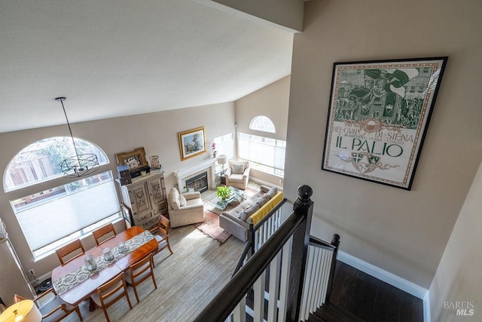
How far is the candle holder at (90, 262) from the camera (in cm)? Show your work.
Endpoints: (88, 254), (92, 271)
Actual size ≈ 33.2 cm
Apparent size = √((92 - 88)² + (271 - 254)²) = 17 px
Focal length ≈ 220 px
Depth = focal length × actual size / apparent size = 220 × 33.2 / 17 = 429.6 cm
